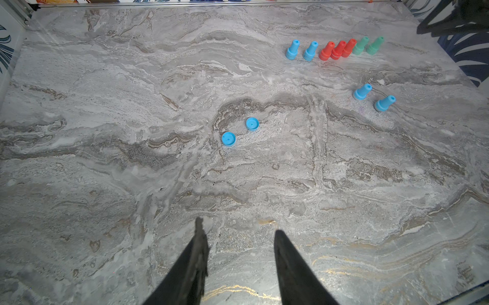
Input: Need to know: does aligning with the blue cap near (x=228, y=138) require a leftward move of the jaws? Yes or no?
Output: Yes.
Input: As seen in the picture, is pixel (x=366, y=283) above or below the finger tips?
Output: Below.
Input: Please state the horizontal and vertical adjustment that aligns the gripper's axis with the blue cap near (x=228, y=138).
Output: 2.4 centimetres to the left, 5.1 centimetres down.
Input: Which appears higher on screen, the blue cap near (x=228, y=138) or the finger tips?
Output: The blue cap near (x=228, y=138).
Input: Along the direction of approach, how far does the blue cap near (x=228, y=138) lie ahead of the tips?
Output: About 23.5 centimetres.
